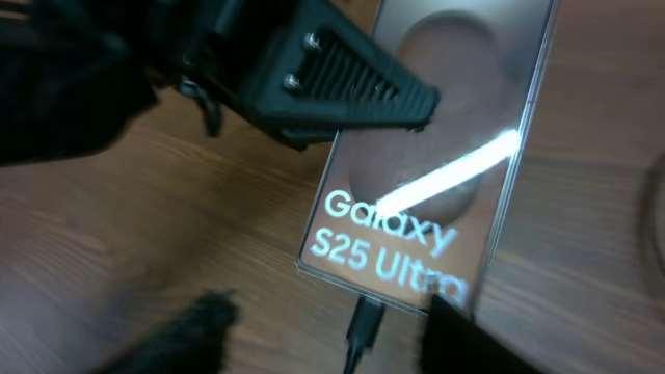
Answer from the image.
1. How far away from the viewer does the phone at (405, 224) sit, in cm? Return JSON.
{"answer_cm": 14.0}
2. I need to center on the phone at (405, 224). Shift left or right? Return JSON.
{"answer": "right"}
